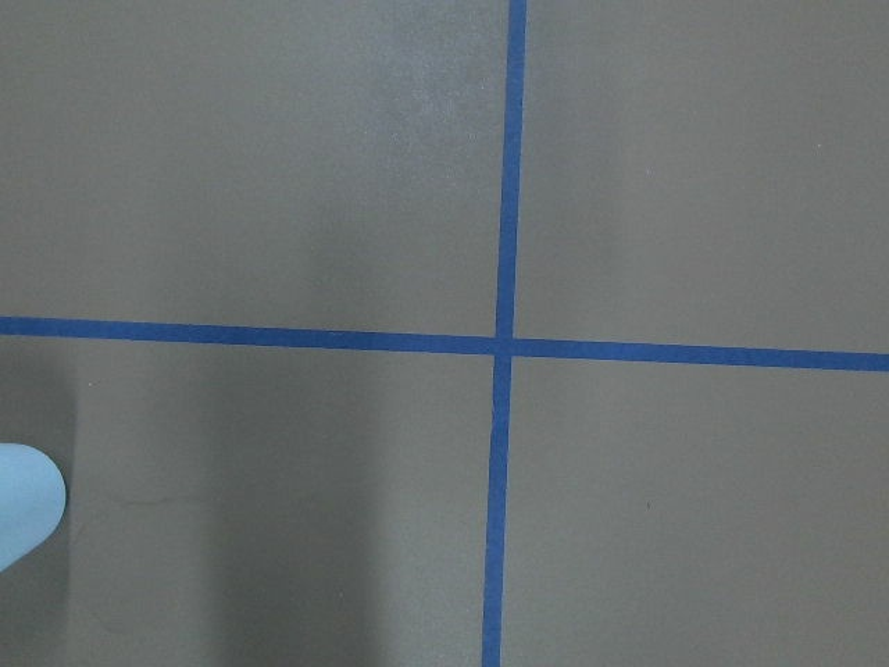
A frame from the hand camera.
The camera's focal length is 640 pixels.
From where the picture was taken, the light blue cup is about 0.316 metres away.
